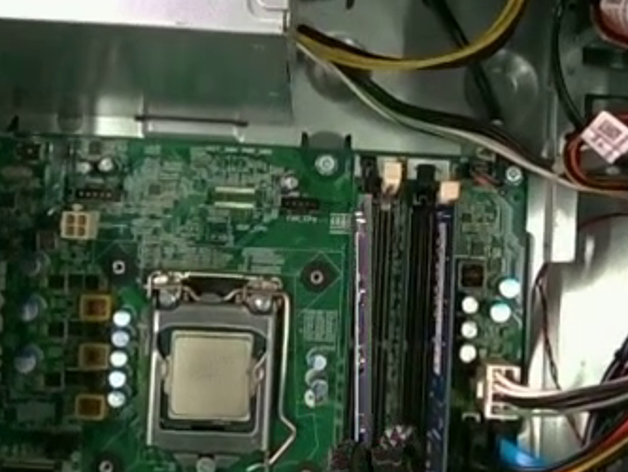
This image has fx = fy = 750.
What is the Euclidean distance between the square green motherboard at (102, 267) and the point at (208, 174)? (Unit: inches) Round it. Return JSON. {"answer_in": 2}
How far is the point at (61, 104) to the point at (317, 457)? (Unit: inches) Round it. Return JSON. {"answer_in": 6}
Is the camera closer to the point at (564, 269) than to the point at (451, 57)? Return JSON. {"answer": false}
Estimate depth: the square green motherboard at (102, 267). (Unit: inches) Round it. Return JSON. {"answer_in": 11}
Estimate the distance from the camera to the point at (180, 127). (Unit: inches) Round it. Return JSON. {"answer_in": 11}
How far away from the viewer does the point at (317, 457) sit? (Unit: inches) Round it. Return JSON. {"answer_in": 11}
